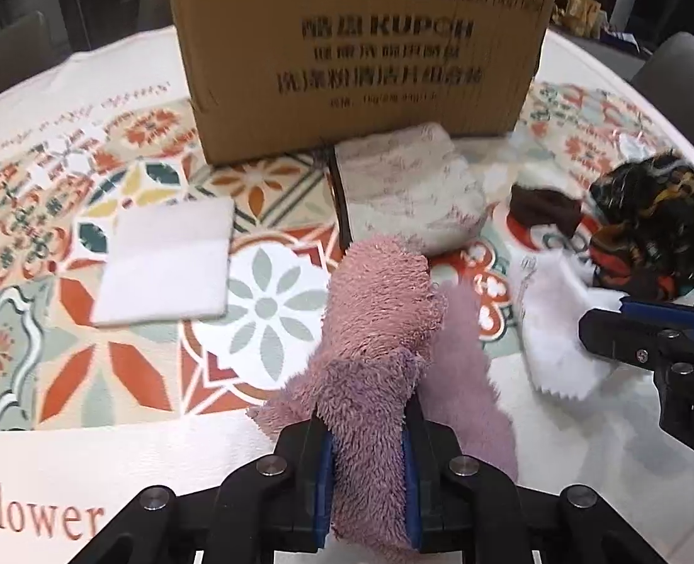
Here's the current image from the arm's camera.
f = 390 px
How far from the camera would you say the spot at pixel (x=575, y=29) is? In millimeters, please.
1663

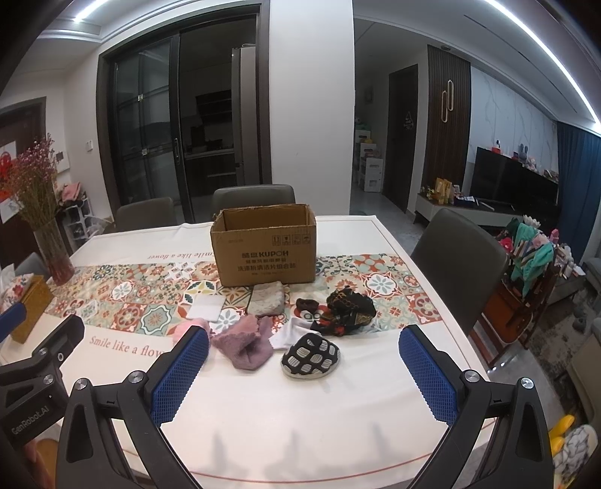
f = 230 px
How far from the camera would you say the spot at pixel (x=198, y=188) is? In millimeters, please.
3431

